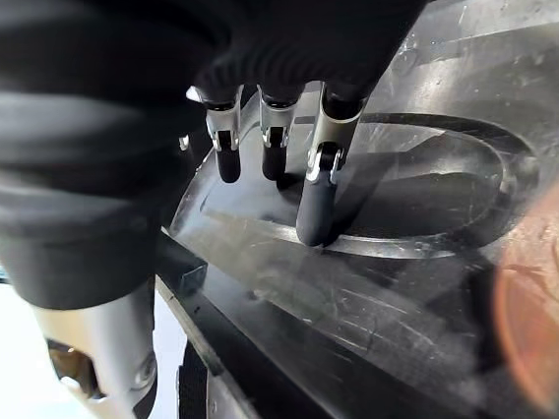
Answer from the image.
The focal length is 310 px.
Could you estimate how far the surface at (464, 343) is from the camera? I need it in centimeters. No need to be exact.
10 cm.
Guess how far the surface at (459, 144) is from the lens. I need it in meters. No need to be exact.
0.14 m.
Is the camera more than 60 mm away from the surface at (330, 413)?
Yes.
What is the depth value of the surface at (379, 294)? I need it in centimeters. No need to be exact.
12 cm.
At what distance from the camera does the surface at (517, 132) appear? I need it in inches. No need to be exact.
5 in.
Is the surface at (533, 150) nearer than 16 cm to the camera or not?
Yes.
